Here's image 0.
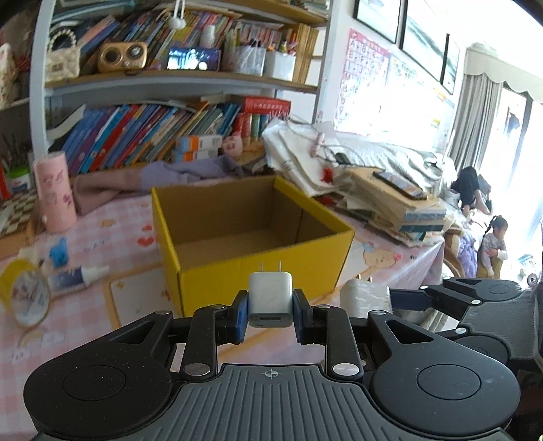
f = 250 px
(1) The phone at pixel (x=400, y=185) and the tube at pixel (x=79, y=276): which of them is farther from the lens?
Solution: Of the phone at pixel (x=400, y=185) and the tube at pixel (x=79, y=276), the one farther from the camera is the phone.
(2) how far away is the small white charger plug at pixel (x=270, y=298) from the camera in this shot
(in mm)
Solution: In this image, the depth of the small white charger plug at pixel (x=270, y=298) is roughly 129 mm.
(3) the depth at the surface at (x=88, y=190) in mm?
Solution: Judging by eye, the surface at (x=88, y=190) is 497 mm from the camera.
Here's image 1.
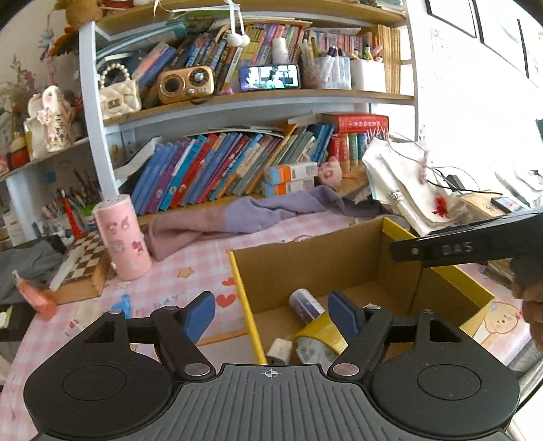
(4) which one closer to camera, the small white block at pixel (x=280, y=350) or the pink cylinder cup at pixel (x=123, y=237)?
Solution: Of the small white block at pixel (x=280, y=350) and the pink cylinder cup at pixel (x=123, y=237), the lower depth value goes to the small white block.
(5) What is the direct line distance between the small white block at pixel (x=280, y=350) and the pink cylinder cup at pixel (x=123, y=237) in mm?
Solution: distance from the small white block at pixel (x=280, y=350) to the pink cylinder cup at pixel (x=123, y=237) is roughly 349 mm
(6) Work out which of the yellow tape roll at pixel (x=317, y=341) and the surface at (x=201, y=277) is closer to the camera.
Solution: Of the two, the yellow tape roll at pixel (x=317, y=341) and the surface at (x=201, y=277), the one nearest the camera is the yellow tape roll at pixel (x=317, y=341).
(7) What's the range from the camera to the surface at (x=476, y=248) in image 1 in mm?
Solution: The surface at (x=476, y=248) in image 1 lies at roughly 110 mm from the camera.
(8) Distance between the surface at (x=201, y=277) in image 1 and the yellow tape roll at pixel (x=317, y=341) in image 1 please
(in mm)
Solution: Going straight from the surface at (x=201, y=277) in image 1 to the yellow tape roll at pixel (x=317, y=341) in image 1 covers 290 mm.
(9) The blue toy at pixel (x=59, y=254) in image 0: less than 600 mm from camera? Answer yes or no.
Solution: yes
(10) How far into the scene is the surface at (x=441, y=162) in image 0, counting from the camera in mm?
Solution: The depth at the surface at (x=441, y=162) in image 0 is 2119 mm.
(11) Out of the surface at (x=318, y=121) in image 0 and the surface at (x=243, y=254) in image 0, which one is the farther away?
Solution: Checking the surface at (x=318, y=121) in image 0 against the surface at (x=243, y=254) in image 0, the farther from the camera turns out to be the surface at (x=318, y=121) in image 0.
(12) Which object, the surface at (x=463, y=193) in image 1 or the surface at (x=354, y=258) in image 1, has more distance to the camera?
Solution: When the surface at (x=463, y=193) in image 1 and the surface at (x=354, y=258) in image 1 are compared by camera distance, the farther is the surface at (x=463, y=193) in image 1.
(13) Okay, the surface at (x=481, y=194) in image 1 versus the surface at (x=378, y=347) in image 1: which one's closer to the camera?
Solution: The nearer to the camera, of the surface at (x=481, y=194) in image 1 and the surface at (x=378, y=347) in image 1, is the surface at (x=378, y=347) in image 1.
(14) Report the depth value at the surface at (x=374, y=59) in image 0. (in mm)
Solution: The distance from the camera to the surface at (x=374, y=59) in image 0 comes out to 1258 mm.
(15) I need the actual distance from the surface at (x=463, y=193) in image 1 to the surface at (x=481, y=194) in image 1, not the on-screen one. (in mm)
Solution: As the crow flies, the surface at (x=463, y=193) in image 1 to the surface at (x=481, y=194) in image 1 is 52 mm.
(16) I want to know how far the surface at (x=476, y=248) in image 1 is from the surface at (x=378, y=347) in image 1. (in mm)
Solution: Measured point to point, the surface at (x=476, y=248) in image 1 and the surface at (x=378, y=347) in image 1 are 97 mm apart.
